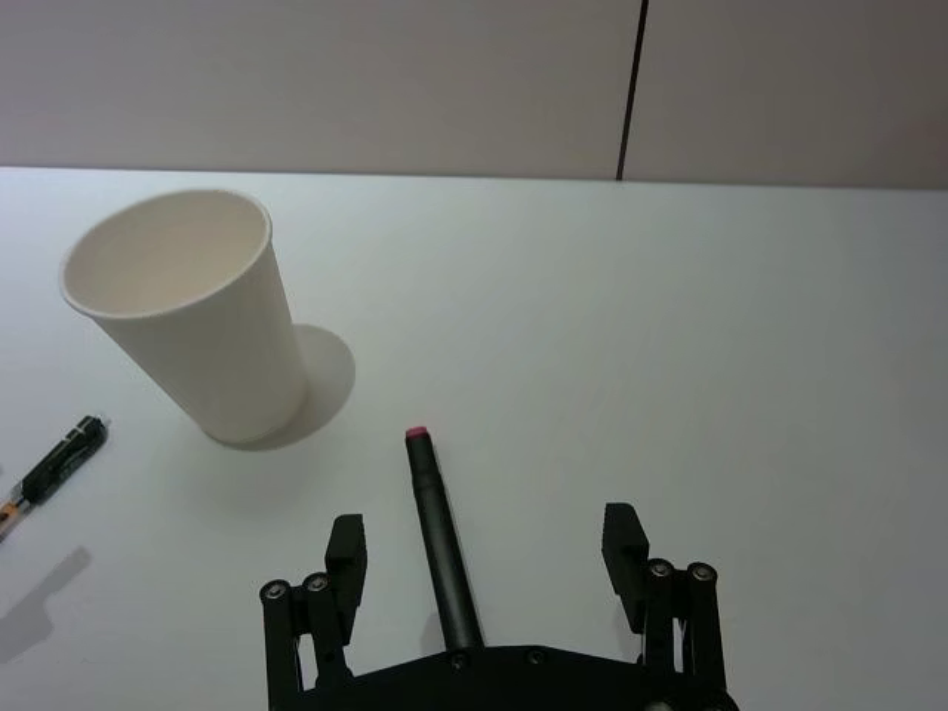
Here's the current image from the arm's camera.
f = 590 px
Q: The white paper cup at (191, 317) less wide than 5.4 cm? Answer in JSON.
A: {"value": false}
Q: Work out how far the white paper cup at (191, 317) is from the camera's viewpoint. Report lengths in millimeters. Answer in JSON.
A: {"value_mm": 228}
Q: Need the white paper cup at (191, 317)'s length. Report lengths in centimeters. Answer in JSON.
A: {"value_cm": 12.4}
